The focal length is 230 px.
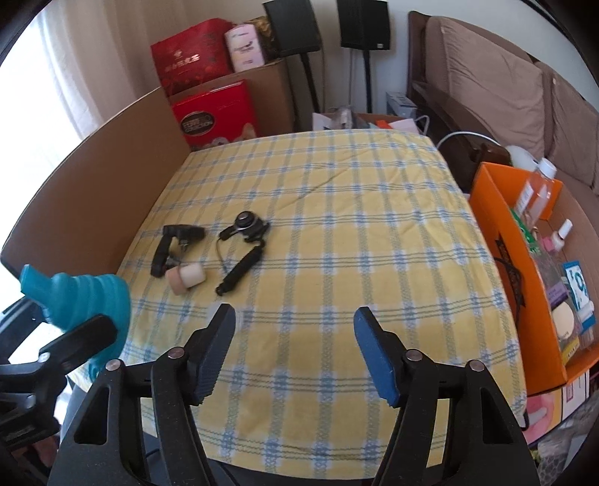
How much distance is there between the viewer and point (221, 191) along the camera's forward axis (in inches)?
10.74

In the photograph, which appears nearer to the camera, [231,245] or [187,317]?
[187,317]

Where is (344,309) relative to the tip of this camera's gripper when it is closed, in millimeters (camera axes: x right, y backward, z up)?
(35, -27, -7)

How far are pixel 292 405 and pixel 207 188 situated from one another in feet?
0.88

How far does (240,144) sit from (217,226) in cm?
18.9

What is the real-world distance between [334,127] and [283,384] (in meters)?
0.66

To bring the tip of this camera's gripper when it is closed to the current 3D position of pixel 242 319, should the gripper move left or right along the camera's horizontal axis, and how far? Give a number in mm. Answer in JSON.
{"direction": "left", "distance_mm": 39}

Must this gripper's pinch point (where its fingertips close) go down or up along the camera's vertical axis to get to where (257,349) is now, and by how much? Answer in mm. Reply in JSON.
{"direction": "down", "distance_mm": 34}

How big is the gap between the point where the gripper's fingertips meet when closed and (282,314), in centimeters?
3.6

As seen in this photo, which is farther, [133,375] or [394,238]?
[394,238]

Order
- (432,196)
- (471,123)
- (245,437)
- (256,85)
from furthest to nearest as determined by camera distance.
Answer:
(256,85) > (471,123) > (432,196) > (245,437)

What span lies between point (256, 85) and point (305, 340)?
69.6 centimetres

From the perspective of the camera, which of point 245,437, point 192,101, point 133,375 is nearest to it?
point 133,375

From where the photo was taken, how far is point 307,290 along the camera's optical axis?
0.17m

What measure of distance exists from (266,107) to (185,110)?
25.0cm

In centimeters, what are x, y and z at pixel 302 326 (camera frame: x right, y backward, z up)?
(0.7, -15.4, -5.5)

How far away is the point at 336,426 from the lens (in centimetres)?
10.6

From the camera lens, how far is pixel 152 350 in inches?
6.10

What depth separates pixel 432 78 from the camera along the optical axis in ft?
1.96

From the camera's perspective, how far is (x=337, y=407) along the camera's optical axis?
11.4 centimetres

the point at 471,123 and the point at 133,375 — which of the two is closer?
the point at 133,375

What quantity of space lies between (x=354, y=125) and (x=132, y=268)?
0.63m

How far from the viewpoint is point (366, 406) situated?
0.364ft

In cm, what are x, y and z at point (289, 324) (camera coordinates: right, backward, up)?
(-0.2, -15.6, -5.4)

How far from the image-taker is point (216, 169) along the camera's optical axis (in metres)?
0.31

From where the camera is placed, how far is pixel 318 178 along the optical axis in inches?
9.95

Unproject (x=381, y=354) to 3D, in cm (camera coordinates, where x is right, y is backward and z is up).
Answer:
(3.5, -7.9, -4.2)
